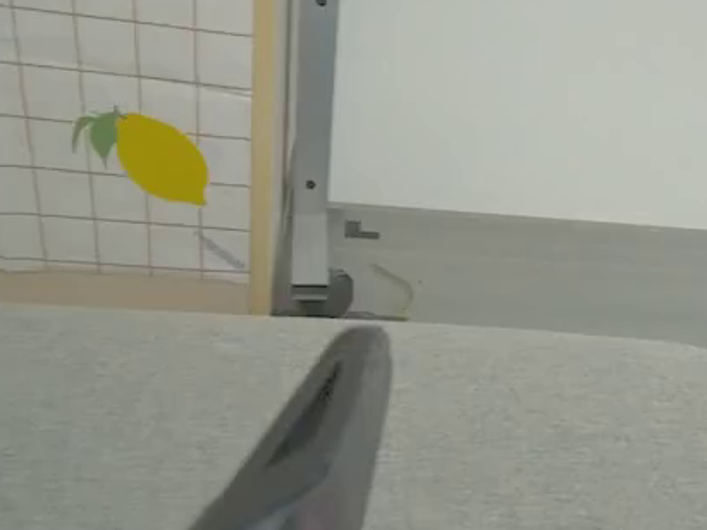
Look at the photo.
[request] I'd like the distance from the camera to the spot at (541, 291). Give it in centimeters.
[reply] ~108 centimeters
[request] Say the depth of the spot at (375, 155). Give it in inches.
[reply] ~41 inches
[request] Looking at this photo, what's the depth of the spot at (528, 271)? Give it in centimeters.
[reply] ~112 centimeters
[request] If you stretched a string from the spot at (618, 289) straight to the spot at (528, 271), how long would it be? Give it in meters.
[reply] ~0.12 meters
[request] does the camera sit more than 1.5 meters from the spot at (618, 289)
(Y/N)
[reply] N
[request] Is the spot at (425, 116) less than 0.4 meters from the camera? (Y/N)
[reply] N
